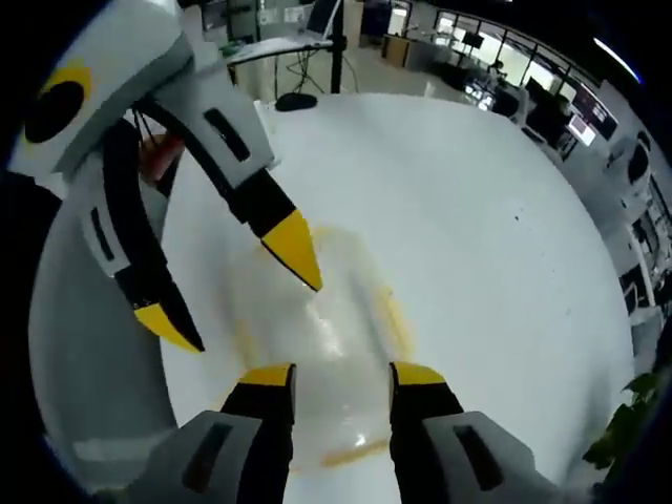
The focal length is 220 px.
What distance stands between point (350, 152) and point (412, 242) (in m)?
0.193

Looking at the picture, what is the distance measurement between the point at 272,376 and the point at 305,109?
531 mm

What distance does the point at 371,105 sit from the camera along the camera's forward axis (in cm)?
46.1

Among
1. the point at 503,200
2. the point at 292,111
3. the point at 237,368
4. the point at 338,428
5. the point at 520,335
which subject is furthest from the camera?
the point at 292,111

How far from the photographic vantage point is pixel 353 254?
26.0 cm

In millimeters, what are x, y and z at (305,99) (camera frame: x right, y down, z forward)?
(-80, -376, 421)

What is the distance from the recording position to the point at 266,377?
8.3cm

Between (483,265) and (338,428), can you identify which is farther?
(483,265)

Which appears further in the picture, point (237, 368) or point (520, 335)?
point (520, 335)

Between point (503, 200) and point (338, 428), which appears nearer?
point (338, 428)

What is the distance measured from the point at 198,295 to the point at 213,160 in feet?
0.693

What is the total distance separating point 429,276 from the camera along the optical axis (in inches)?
9.94

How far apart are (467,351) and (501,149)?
0.567 metres

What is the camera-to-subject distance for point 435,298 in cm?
24.0

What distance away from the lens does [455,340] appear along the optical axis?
8.55 inches

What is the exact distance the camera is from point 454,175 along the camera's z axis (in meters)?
0.348

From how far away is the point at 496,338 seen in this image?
0.217 m

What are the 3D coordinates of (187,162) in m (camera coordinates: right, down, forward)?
(-0.300, -0.192, 0.335)

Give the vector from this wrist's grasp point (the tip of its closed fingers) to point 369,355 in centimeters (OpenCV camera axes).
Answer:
(1.9, 4.2, 8.1)

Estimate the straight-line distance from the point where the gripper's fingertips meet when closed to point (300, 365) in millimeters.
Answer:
101

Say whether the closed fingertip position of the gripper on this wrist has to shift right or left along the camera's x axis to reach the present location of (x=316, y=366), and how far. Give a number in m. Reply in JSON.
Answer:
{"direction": "left", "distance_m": 0.034}

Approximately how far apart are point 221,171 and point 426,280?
0.784 feet

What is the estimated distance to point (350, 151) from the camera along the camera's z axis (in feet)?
1.156

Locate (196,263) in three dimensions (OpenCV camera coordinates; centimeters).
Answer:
(-18.1, 0.5, 24.3)

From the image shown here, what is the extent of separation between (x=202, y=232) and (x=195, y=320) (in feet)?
0.399

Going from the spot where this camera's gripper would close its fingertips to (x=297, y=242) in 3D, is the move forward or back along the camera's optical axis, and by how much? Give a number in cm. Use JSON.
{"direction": "back", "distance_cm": 2.4}

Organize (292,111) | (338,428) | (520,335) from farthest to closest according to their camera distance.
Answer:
(292,111) → (520,335) → (338,428)
